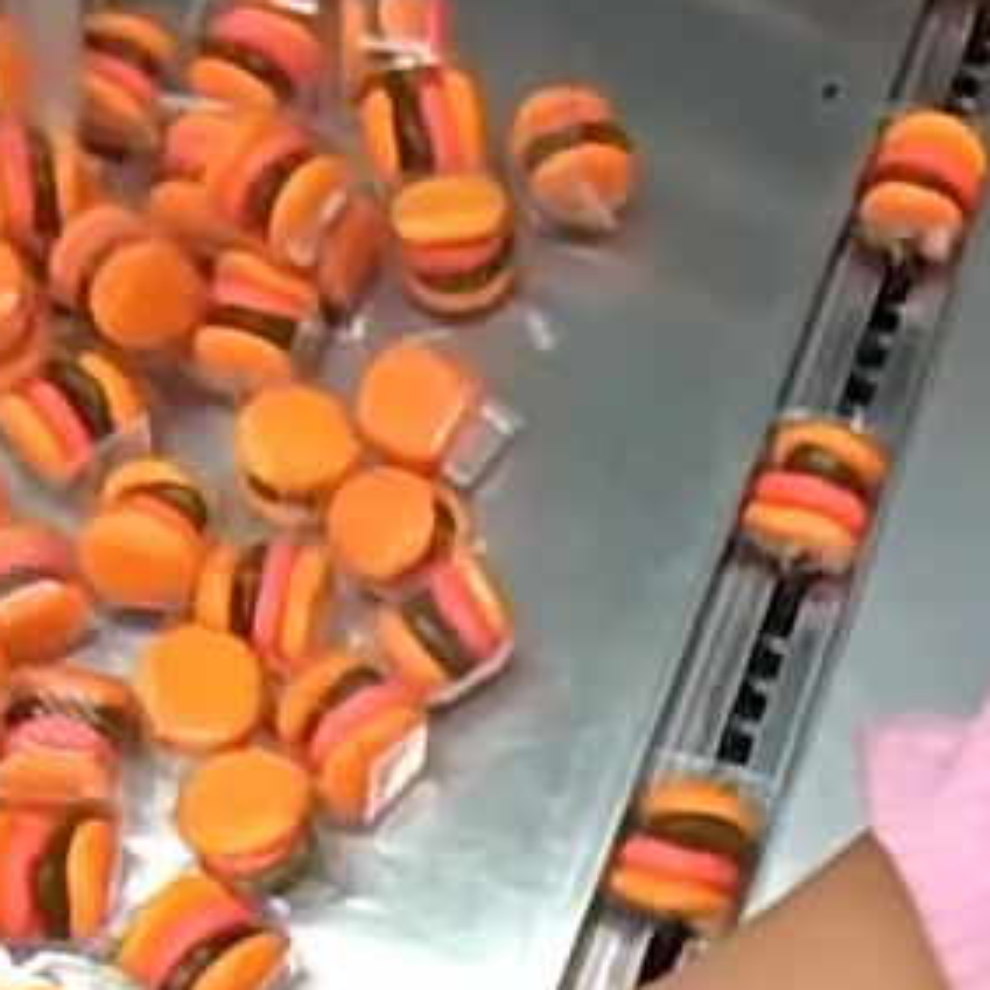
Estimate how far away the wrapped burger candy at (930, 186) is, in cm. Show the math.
Opposite edges: (945, 110), (895, 260)
Real size ≈ 4.4 cm
Apparent size = sqrt((945 - 895)^2 + (260 - 110)^2) = 158 px
Focal length ≈ 2060 px
Depth = focal length * real size / apparent size = 2060 * 4.4 / 158 = 57.4 cm
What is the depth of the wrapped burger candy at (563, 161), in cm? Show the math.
Opposite edges: (570, 84), (570, 236)
Real size ≈ 4.1 cm
Apparent size = 236 - 84 = 152 px
Depth = focal length * real size / apparent size = 2060 * 4.1 / 152 = 55.6 cm
